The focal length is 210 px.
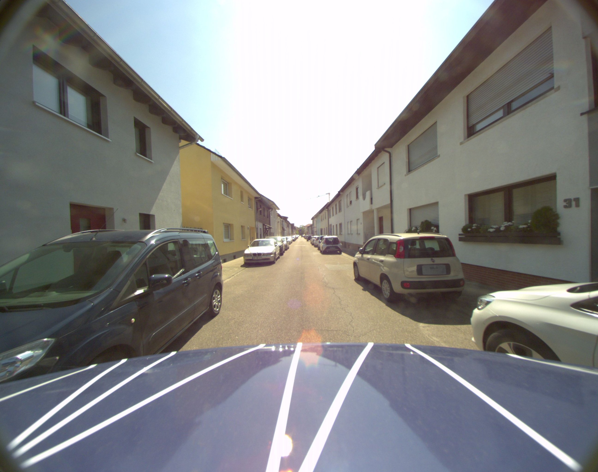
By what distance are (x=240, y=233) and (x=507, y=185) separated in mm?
14522

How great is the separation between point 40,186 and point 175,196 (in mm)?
4297

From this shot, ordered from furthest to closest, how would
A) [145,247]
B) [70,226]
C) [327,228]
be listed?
[327,228] > [70,226] > [145,247]

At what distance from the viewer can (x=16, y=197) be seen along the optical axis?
3562mm

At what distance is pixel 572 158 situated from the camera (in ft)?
12.2

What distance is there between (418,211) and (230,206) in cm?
1094

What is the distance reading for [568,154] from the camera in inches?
148

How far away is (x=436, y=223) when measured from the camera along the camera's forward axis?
25.2 ft

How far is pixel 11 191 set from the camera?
351 centimetres

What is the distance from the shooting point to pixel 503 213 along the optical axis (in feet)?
18.2

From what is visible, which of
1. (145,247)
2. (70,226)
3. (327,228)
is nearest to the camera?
(145,247)

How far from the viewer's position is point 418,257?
482 centimetres

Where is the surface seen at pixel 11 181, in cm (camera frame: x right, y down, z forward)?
(-481, -94, 350)

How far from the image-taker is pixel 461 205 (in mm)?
6280

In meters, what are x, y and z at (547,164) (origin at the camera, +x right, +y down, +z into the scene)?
(4.78, -1.43, 4.05)

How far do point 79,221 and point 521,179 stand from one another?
9862 millimetres

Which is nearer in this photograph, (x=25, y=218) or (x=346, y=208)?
(x=25, y=218)

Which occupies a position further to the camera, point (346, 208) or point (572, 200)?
point (346, 208)

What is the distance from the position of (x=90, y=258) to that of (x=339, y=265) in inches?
387

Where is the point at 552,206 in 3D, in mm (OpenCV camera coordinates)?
(5345, -673, 4444)

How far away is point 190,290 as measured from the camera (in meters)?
3.26

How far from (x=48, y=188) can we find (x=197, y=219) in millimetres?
7030

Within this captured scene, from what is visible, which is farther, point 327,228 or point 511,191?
point 327,228
